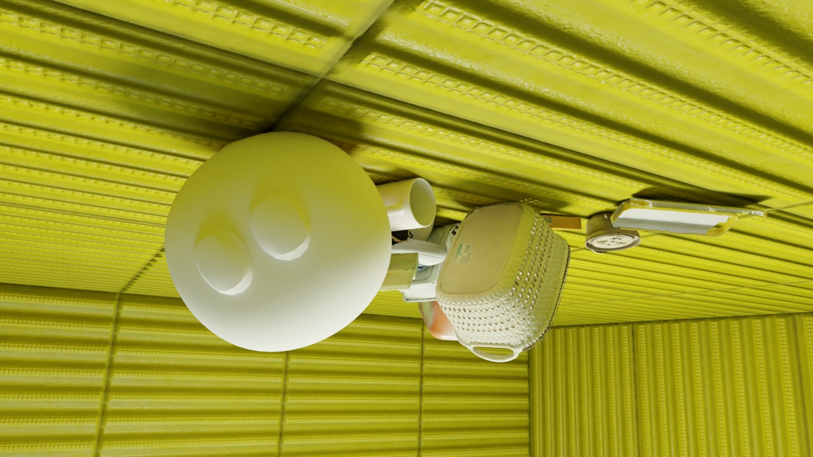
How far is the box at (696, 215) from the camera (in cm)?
93.7
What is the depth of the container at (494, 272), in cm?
96.3
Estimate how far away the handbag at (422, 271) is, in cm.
117.2
